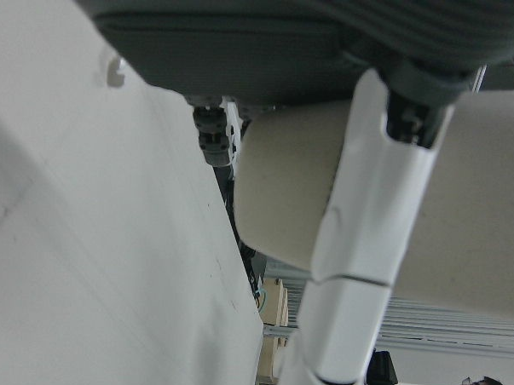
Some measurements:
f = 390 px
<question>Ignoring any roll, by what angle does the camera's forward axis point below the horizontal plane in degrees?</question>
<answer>12°.</answer>
